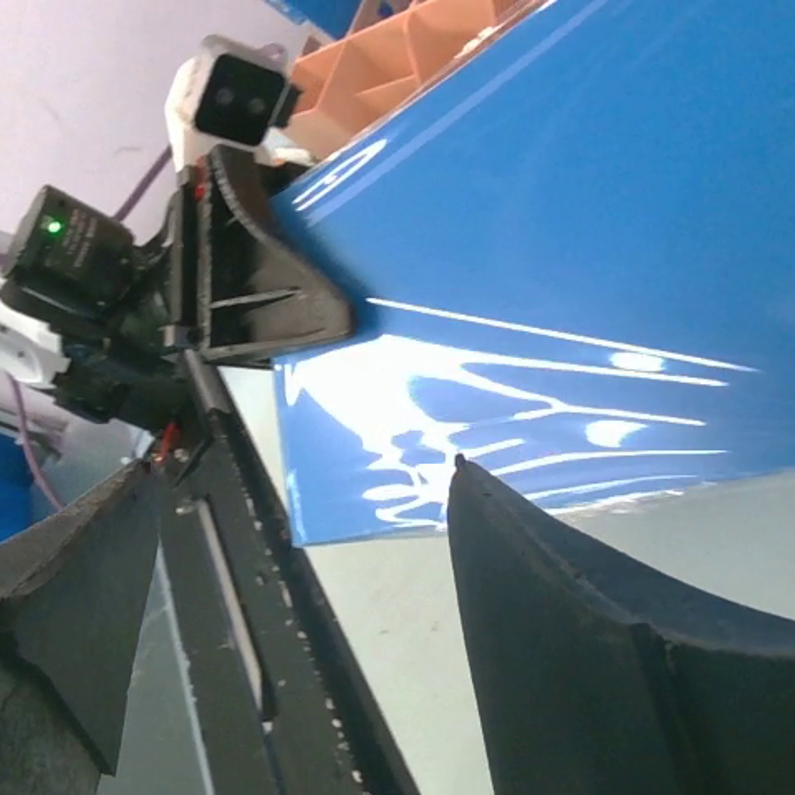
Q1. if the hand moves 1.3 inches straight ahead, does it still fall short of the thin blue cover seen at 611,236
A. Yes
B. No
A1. A. Yes

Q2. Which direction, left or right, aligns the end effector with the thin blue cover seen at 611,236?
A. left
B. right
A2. B. right

